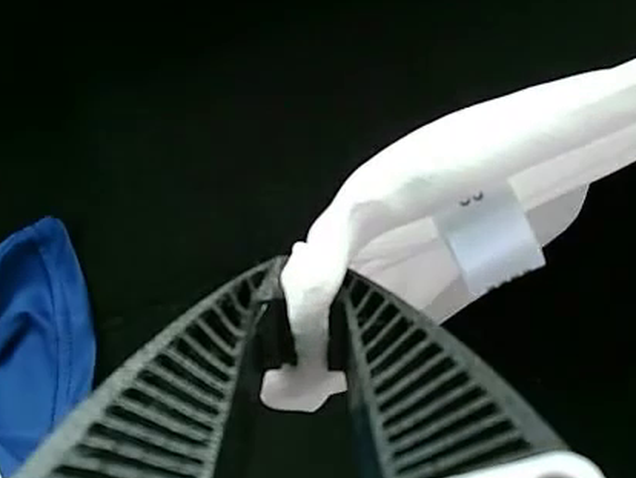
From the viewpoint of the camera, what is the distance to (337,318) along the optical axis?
4.92 inches

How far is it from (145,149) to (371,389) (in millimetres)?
389

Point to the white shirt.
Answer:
(629,116)

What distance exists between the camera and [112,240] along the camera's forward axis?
0.44m

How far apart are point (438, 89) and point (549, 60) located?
0.236ft

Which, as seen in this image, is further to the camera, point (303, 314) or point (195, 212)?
point (195, 212)

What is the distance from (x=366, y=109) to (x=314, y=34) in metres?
0.07

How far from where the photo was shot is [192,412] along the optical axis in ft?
0.32

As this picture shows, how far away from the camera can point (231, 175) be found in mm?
443

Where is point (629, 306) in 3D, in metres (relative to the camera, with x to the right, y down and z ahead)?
(0.167, 0.036, 0.369)

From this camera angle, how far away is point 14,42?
518 mm

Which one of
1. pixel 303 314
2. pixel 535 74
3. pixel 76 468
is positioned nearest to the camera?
pixel 76 468

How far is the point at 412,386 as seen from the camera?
10.0cm

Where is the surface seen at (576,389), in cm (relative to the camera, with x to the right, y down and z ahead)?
(13.3, 7.7, 35.9)

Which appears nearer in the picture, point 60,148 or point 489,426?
point 489,426

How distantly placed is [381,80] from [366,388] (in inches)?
14.47

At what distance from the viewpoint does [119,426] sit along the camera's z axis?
0.302ft

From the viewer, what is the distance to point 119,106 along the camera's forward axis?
478mm
